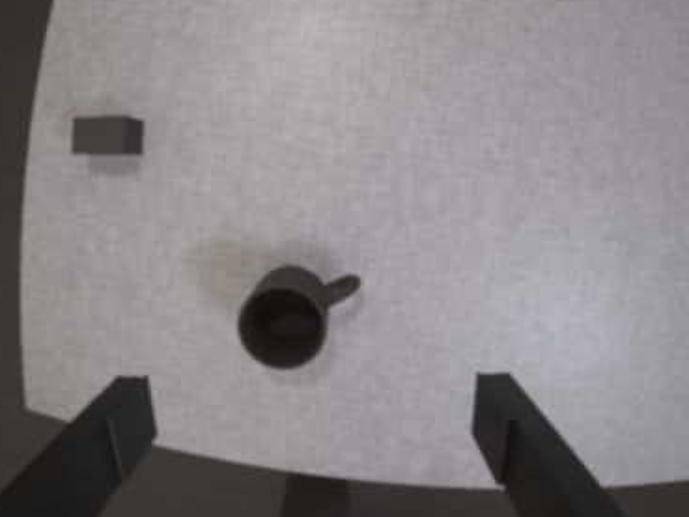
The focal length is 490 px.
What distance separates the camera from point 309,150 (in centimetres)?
45.7

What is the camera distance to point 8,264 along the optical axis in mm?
1394

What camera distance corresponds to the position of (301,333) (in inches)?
18.98

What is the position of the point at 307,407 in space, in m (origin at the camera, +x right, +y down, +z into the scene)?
(-0.039, 0.157, 0.500)

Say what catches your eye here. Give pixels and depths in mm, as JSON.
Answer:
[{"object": "mug", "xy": [290, 316], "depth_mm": 479}, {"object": "block", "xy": [107, 135], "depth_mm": 405}]

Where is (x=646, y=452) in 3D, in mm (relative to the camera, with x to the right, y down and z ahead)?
(392, 254, 522)

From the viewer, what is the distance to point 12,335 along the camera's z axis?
4.709 feet

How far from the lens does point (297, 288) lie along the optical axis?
0.392 meters

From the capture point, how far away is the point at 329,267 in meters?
0.476

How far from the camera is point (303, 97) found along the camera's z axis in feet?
1.470

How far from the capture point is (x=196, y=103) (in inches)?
17.60

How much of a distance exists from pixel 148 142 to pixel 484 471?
20.13 inches
